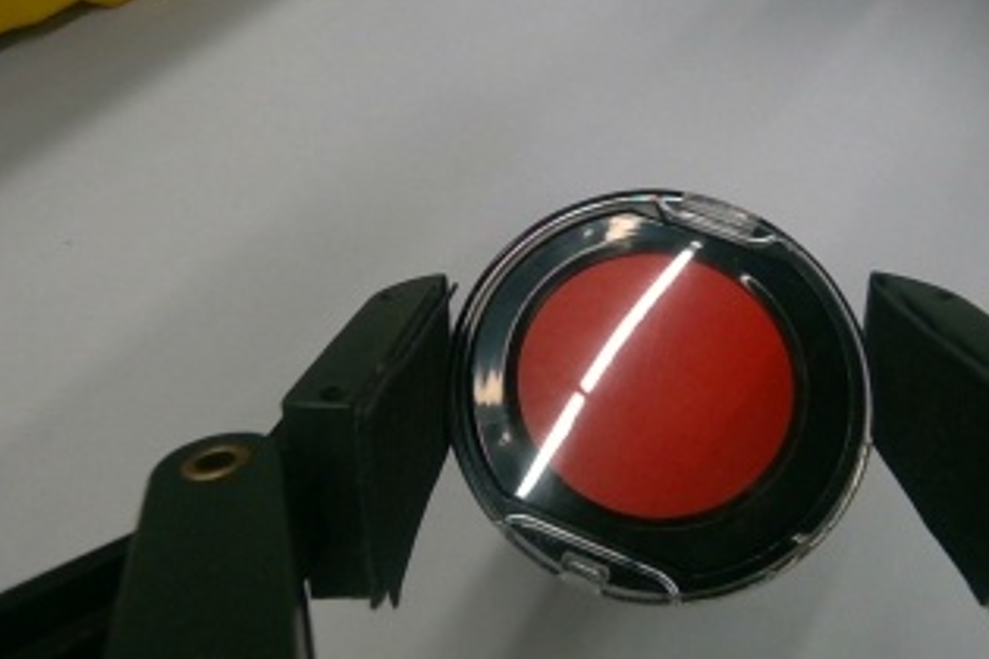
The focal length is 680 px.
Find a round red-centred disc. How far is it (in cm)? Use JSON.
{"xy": [654, 384], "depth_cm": 8.2}
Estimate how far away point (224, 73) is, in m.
0.22
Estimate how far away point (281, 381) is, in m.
0.17
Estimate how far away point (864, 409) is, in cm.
8.4
